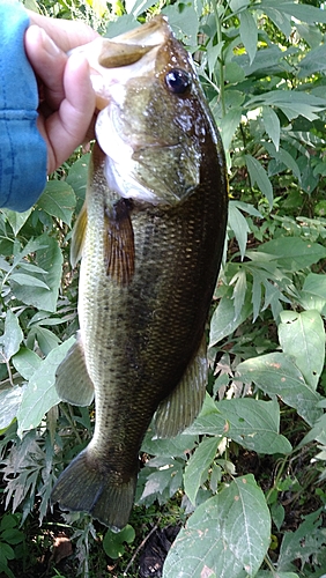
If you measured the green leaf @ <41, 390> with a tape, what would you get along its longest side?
9.0 cm.
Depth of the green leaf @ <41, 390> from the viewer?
The camera is 66.1 cm from the green leaf @ <41, 390>.
